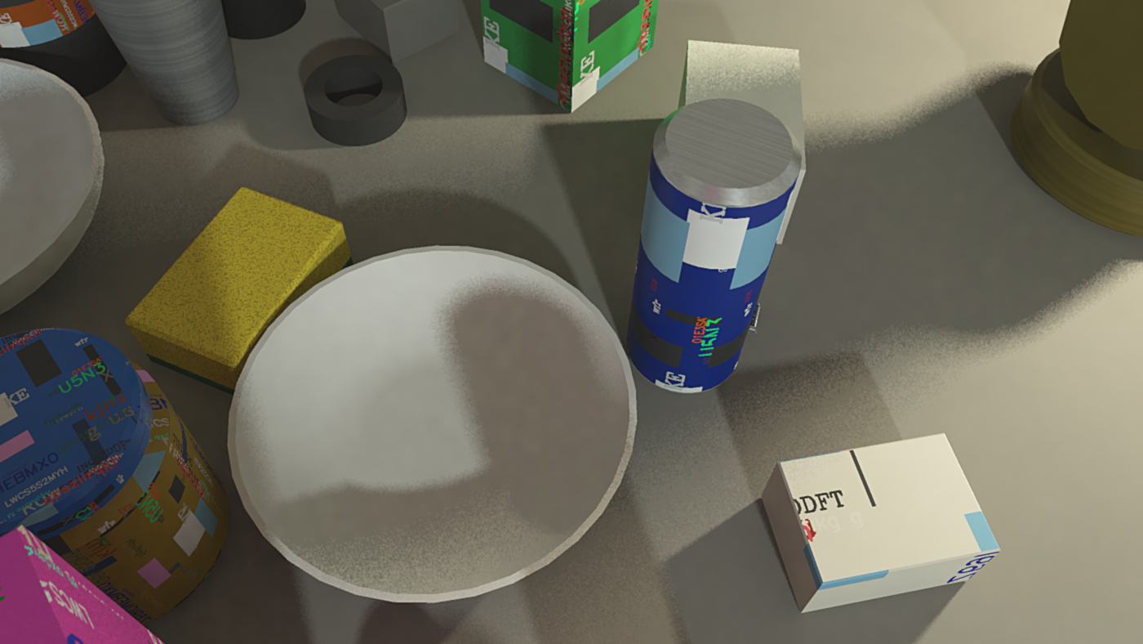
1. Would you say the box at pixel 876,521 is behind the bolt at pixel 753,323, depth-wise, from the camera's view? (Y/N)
N
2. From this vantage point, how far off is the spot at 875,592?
0.358 metres
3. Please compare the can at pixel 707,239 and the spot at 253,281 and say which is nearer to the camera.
the can at pixel 707,239
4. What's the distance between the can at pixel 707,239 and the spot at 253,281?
0.208 metres
